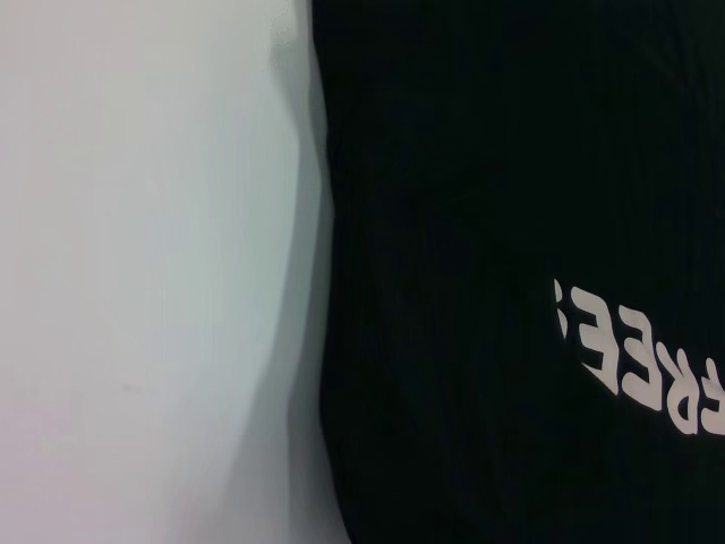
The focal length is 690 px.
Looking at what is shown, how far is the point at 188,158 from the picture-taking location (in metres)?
0.229

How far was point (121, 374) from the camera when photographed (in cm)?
19.3

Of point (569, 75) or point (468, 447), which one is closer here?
point (468, 447)

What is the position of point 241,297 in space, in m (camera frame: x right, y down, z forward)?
(-0.037, 0.007, 0.226)

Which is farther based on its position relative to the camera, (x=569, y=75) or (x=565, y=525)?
(x=569, y=75)

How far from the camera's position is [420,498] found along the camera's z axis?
0.777 ft

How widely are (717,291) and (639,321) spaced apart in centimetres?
11.5

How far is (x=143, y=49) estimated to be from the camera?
23.1 cm

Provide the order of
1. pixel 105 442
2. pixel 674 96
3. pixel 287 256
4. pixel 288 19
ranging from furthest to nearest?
pixel 674 96
pixel 288 19
pixel 287 256
pixel 105 442

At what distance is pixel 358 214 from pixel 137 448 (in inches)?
4.55

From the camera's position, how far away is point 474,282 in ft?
0.964

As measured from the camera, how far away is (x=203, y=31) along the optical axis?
0.821 feet

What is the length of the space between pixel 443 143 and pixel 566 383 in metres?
0.123

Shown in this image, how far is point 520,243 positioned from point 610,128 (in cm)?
15.3

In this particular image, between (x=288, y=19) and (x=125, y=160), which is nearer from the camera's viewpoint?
(x=125, y=160)

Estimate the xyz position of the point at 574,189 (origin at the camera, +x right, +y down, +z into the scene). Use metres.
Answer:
(0.122, -0.048, 0.383)

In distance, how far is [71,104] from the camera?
0.208 meters

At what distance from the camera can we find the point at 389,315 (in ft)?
0.814

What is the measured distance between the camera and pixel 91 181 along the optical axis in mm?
205

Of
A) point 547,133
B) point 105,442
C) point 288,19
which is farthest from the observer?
point 547,133

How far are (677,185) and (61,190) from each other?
0.410 metres

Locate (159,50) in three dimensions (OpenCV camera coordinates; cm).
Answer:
(-6.6, -7.7, 23.5)

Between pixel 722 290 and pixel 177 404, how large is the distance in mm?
399
